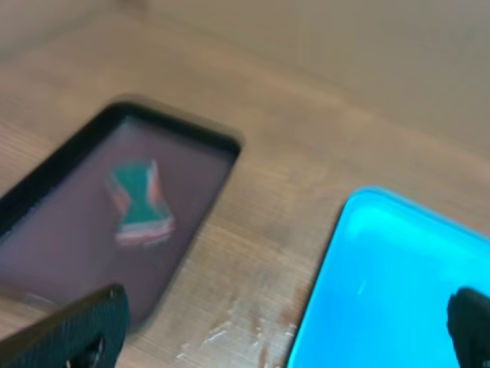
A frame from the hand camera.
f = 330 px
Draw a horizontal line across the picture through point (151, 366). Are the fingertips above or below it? above
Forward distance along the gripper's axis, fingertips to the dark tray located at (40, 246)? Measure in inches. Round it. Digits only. 8
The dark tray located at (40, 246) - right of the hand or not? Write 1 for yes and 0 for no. 0
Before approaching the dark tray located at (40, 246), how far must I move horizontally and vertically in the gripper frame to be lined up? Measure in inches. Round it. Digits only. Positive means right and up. (-10, -5)
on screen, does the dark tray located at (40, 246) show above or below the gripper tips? above
